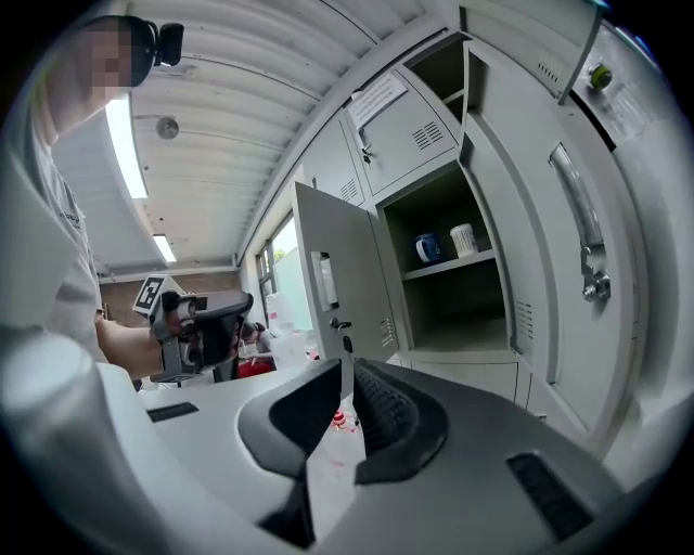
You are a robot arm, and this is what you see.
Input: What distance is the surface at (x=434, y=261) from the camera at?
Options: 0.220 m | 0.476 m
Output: 0.476 m
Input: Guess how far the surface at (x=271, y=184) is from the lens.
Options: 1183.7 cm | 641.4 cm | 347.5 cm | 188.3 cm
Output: 188.3 cm
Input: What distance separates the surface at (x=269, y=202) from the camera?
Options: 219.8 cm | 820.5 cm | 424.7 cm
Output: 219.8 cm
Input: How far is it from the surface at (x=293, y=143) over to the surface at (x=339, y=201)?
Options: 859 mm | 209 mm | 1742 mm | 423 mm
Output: 1742 mm
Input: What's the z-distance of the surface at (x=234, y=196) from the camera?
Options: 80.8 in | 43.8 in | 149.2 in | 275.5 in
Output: 80.8 in
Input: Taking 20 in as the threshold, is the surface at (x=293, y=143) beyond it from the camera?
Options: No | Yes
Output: Yes
